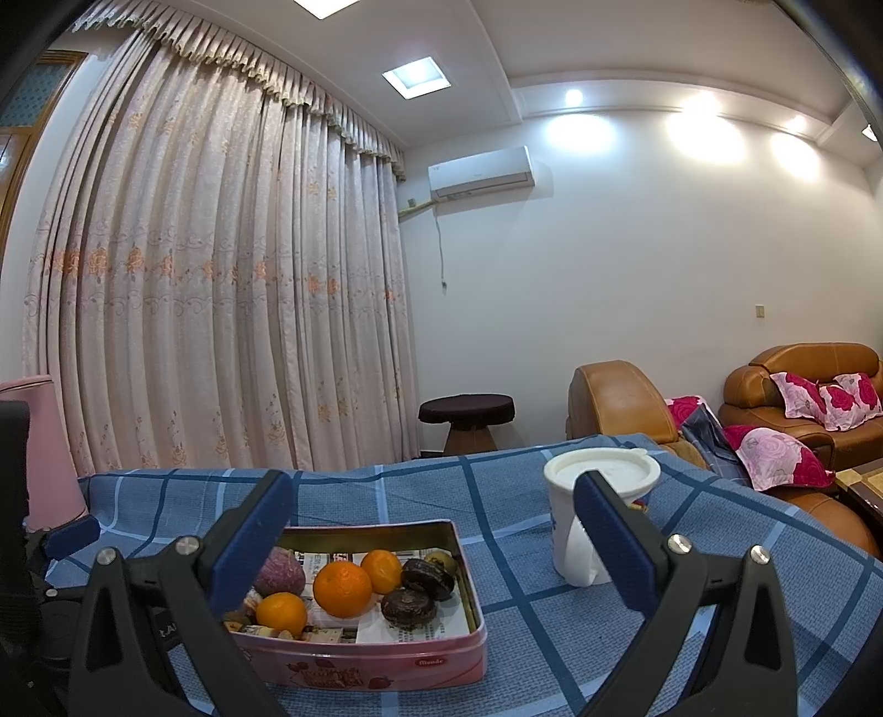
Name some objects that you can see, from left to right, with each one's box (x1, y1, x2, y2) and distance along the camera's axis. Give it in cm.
1. purple sweet potato: [254, 547, 306, 597]; 21.3 cm
2. orange fruit: [256, 592, 307, 638]; 17.9 cm
3. orange fruit: [313, 561, 373, 618]; 20.4 cm
4. orange fruit: [361, 549, 402, 595]; 23.9 cm
5. dark brown mushroom: [381, 588, 437, 629]; 19.4 cm
6. dark brown mushroom: [402, 559, 455, 601]; 22.2 cm
7. dark round stool: [418, 394, 515, 456]; 203.4 cm
8. white air conditioner: [428, 146, 535, 201]; 210.8 cm
9. white lidded mug: [544, 448, 661, 587]; 23.4 cm
10. brown leather sofa: [566, 361, 880, 557]; 112.6 cm
11. pink floral pillow: [665, 395, 717, 431]; 144.9 cm

